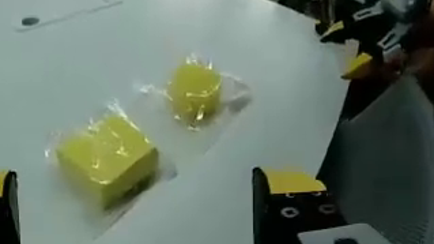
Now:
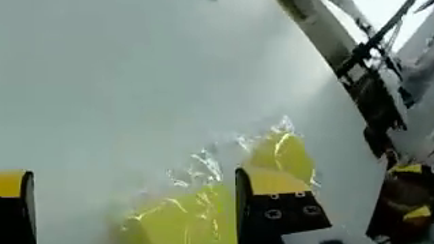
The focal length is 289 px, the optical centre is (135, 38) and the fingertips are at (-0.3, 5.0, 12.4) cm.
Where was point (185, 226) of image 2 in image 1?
[93, 148]
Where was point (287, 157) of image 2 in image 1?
[176, 82]
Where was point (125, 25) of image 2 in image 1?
[46, 54]
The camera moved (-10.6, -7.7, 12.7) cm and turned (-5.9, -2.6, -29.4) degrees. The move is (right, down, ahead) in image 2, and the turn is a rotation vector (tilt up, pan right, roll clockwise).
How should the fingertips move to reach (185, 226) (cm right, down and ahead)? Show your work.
Same point in image 1: (93, 148)
Lens distortion: too large to triangulate
Estimated depth ≈ 16.4 cm
Right of the camera ≈ 3.4 cm
Down from the camera ≈ 12.8 cm
Offset = (right, down, depth) - fingertips = (3.4, 12.8, 16.4) - (-0.3, 5.0, 12.4) = (3.7, 7.8, 4.0) cm
Between the fingers? no
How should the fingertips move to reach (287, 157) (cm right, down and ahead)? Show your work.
Same point in image 1: (176, 82)
Lens distortion: too large to triangulate
Estimated depth ≈ 27.1 cm
Right of the camera ≈ 17.1 cm
Down from the camera ≈ 13.3 cm
Offset = (right, down, depth) - fingertips = (17.1, 13.3, 27.1) - (-0.3, 5.0, 12.4) = (17.4, 8.3, 14.7) cm
Between the fingers? no
